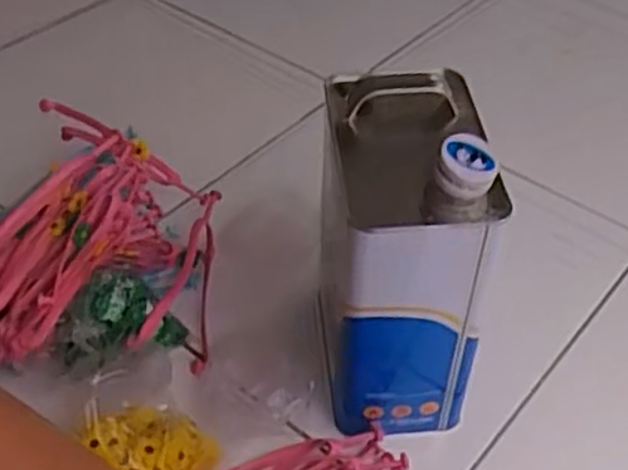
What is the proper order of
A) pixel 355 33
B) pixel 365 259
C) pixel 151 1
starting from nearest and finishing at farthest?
pixel 365 259
pixel 151 1
pixel 355 33

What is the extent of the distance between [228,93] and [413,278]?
622mm

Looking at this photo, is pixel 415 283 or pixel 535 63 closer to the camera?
pixel 415 283

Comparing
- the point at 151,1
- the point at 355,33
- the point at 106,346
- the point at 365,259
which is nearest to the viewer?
the point at 365,259

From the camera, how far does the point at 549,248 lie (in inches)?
31.37

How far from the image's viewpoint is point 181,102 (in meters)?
1.09

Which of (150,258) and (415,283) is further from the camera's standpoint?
(150,258)

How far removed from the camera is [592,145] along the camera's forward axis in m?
1.05

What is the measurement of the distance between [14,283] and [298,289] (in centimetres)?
24.9

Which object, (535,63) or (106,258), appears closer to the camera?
(106,258)

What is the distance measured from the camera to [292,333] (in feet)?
2.46

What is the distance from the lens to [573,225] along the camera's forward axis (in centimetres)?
81.8

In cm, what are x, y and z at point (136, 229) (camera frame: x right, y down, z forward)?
(-15.9, -0.5, 72.7)

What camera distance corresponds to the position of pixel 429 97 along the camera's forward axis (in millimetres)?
569

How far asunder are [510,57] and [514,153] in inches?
5.38

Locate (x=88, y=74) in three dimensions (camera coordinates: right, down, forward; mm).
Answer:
(-304, -217, 1099)

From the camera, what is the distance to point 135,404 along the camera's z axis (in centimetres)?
60.4

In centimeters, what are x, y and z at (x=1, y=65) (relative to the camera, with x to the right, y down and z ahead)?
(-41.7, -22.6, 108.9)

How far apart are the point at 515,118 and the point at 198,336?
1.883ft

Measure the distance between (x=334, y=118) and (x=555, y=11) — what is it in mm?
659

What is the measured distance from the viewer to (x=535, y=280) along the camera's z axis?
0.77 metres

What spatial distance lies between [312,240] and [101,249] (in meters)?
0.19

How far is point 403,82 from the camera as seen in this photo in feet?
1.84
